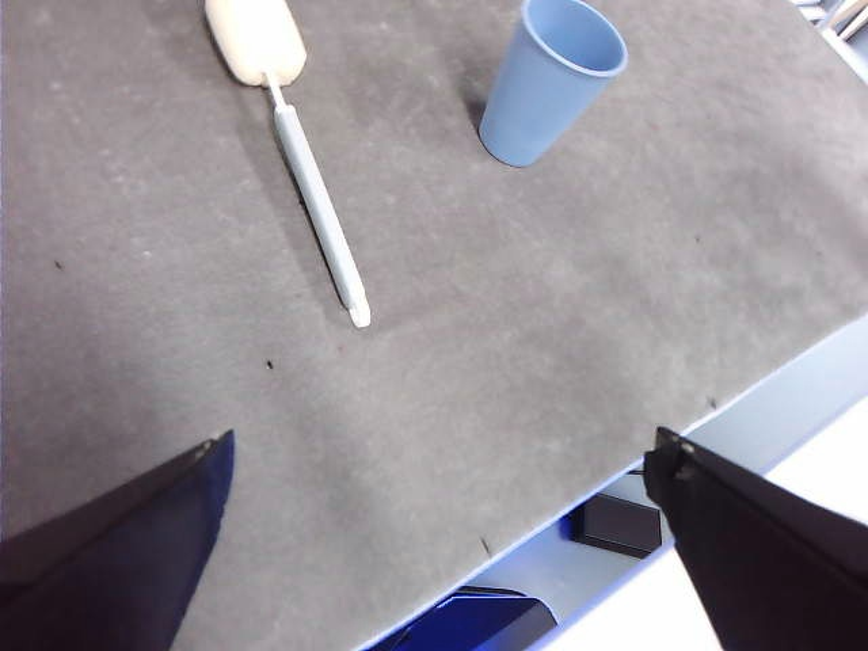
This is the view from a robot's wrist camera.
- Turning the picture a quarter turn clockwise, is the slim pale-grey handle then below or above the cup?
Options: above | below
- above
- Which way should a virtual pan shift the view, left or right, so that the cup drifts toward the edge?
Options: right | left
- left
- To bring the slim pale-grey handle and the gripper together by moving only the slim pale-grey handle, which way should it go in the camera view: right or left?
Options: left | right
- right
